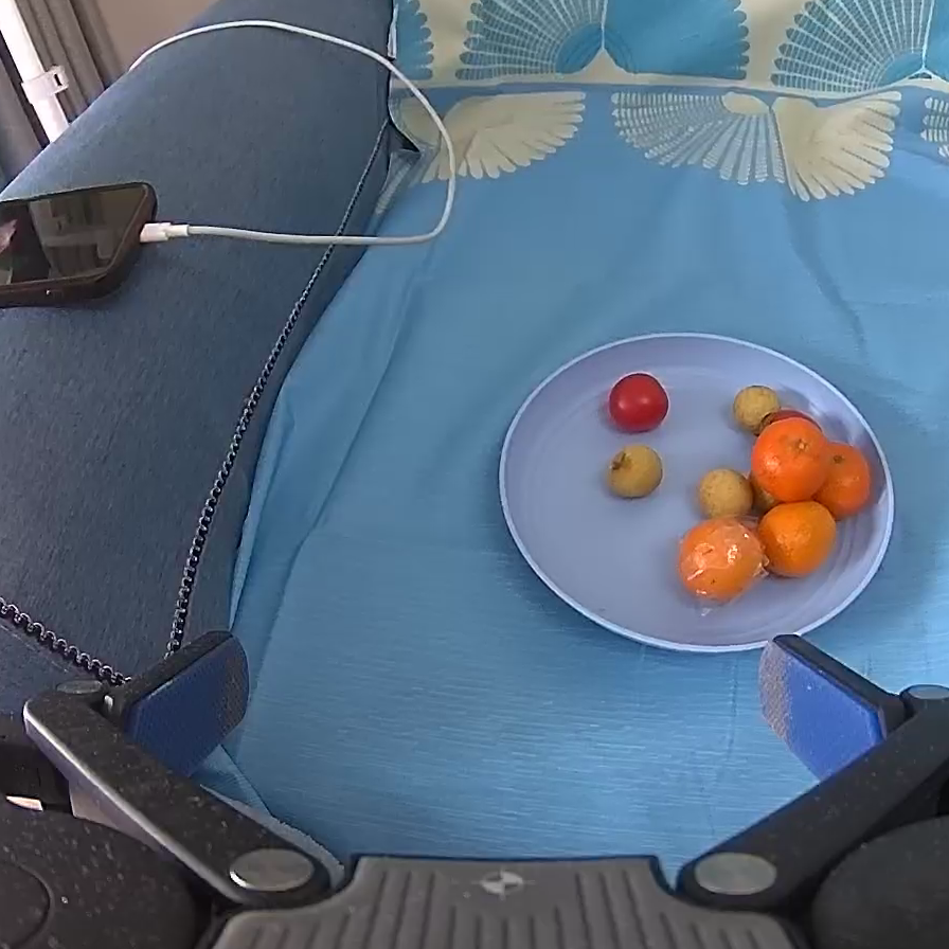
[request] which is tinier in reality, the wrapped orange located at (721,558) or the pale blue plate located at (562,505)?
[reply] wrapped orange
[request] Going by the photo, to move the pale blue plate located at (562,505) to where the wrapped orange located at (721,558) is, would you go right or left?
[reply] right
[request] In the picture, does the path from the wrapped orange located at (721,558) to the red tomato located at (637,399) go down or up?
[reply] up
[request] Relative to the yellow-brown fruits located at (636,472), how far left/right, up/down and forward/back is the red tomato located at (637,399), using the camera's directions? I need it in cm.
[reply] right: 0.6, up: 3.7, forward: 3.0
